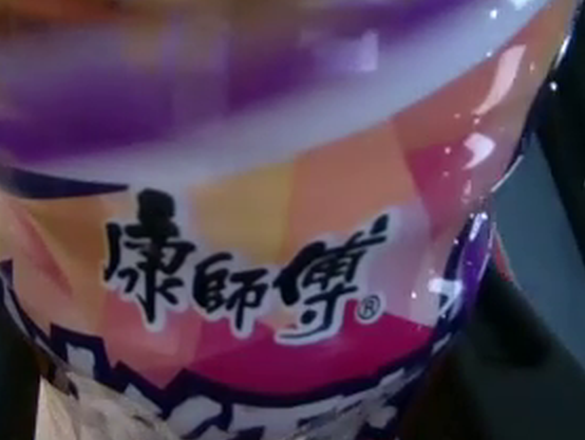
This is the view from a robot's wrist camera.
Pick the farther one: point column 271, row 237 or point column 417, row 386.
point column 417, row 386
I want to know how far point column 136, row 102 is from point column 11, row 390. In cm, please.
4.1
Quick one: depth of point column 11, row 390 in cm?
7.8
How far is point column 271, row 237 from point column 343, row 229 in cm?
0.7
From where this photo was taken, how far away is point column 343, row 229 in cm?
6.7
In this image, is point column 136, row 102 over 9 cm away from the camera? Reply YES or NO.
NO.
